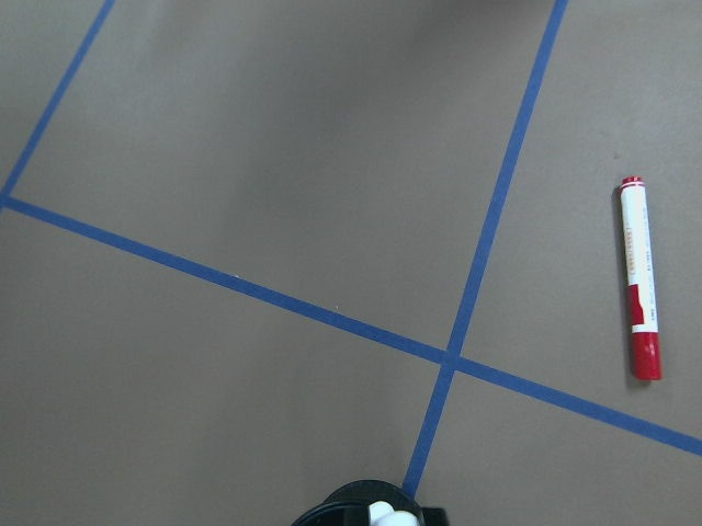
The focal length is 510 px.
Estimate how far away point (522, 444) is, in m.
0.343
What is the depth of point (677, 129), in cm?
38.6
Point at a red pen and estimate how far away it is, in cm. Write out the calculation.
Position in the image: (634, 210)
Opposite edges: (632, 176), (648, 379)
Size in pixels = √((648 - 632)² + (379 - 176)²) = 204 px
Actual size ≈ 14.5 cm
Depth = focal length × actual size / size in pixels = 510 × 14.5 / 204 = 36.2 cm
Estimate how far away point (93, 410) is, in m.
0.385
